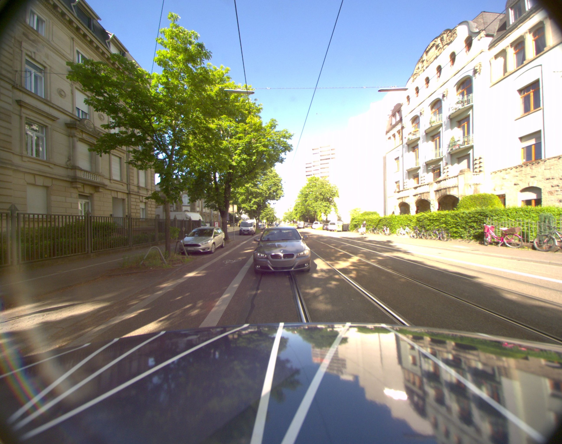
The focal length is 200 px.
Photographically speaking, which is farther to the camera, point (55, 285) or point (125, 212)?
point (125, 212)

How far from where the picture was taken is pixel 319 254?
1007 cm

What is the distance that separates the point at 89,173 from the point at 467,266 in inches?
917

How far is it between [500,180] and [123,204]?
3243 centimetres

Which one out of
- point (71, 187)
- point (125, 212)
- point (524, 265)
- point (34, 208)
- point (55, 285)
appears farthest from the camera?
point (125, 212)

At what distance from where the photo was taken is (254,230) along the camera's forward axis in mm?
29301

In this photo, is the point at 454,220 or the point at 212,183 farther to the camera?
the point at 212,183

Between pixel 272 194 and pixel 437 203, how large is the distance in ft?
103

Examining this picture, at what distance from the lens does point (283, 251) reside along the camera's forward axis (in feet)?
19.6

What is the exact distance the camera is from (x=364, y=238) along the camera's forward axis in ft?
64.5

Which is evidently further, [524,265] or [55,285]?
[524,265]

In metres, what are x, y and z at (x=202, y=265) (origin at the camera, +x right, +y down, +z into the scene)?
(-3.52, 1.82, 8.76)

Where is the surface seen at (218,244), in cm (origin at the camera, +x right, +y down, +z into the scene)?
(-396, 126, 1222)

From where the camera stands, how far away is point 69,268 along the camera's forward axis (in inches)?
300

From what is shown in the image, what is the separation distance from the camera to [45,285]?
18.4ft

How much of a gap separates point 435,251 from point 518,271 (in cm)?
457

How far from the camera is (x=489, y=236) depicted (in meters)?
10.5

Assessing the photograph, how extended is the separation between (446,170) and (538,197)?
24.0ft

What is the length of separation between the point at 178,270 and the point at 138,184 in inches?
713

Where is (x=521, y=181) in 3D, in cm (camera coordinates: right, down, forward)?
(1704, -302, 1404)

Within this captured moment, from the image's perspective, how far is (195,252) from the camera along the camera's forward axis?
33.7 feet

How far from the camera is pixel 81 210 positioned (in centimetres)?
1486

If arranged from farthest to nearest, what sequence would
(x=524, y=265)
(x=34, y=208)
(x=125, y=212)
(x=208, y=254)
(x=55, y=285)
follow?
1. (x=125, y=212)
2. (x=34, y=208)
3. (x=208, y=254)
4. (x=524, y=265)
5. (x=55, y=285)
